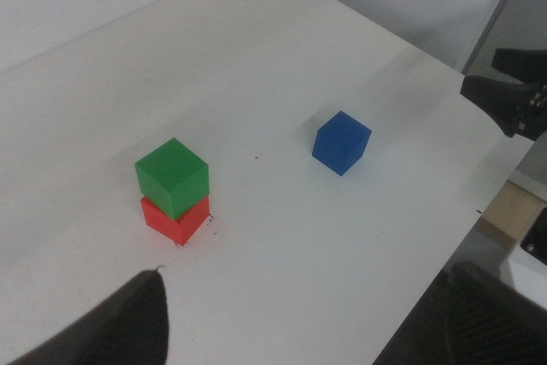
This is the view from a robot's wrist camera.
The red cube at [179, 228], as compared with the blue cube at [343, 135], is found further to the left in the image.
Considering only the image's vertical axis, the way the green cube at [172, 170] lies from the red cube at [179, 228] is up.
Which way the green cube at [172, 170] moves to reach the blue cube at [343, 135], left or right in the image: right.
